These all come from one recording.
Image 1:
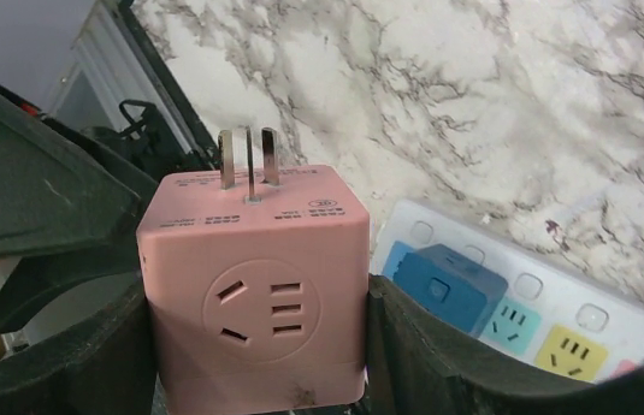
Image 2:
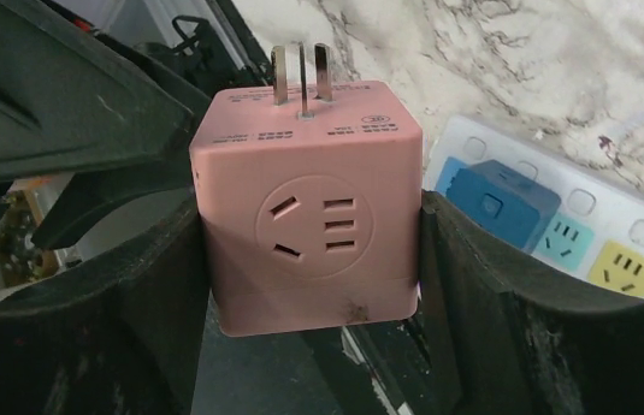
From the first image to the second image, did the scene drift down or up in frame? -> up
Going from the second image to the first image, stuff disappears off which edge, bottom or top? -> bottom
